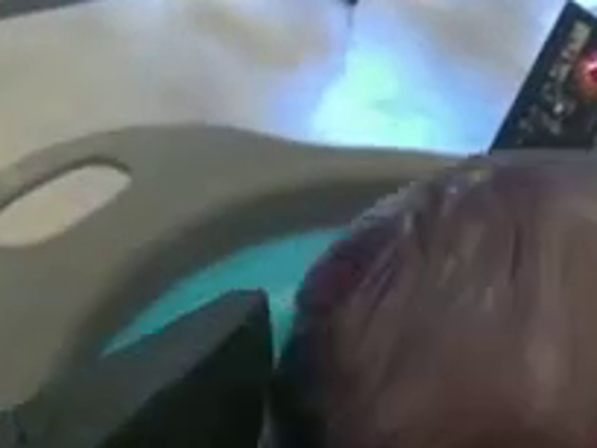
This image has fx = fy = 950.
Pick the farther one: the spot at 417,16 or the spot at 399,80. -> The spot at 417,16 is the more distant one.
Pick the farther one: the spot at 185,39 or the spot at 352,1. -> The spot at 352,1 is the more distant one.
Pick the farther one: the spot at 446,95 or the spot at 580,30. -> The spot at 446,95 is the more distant one.
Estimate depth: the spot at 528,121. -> Its depth is about 233 centimetres.
